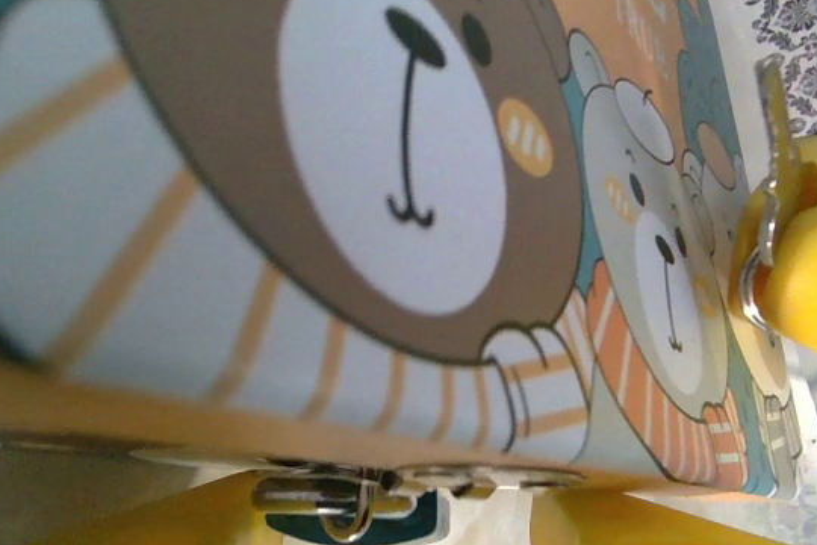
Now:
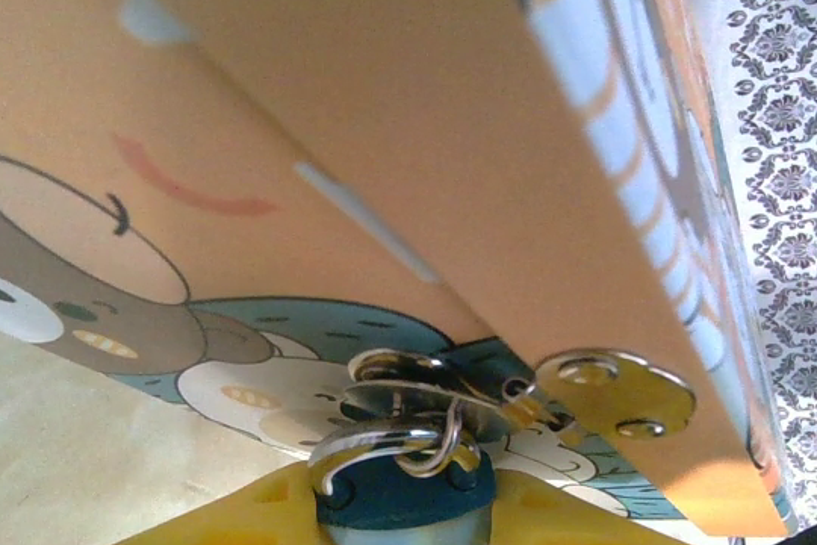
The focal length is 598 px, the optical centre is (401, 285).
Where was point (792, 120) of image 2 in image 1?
[808, 17]
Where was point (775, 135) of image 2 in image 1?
[794, 36]
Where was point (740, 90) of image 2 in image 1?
[749, 0]
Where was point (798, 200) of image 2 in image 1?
out of view
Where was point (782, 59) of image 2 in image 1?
out of view
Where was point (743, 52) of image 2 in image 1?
out of view
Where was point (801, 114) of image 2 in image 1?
out of view
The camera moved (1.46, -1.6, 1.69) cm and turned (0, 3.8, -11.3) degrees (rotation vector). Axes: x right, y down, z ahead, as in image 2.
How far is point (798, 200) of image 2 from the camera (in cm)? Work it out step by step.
Same point in image 1: out of view, so can't triangulate
Depth by eye ≈ 51.3 cm
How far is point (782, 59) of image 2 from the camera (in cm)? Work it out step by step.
Same point in image 1: out of view, so can't triangulate
Depth by eye ≈ 50.2 cm
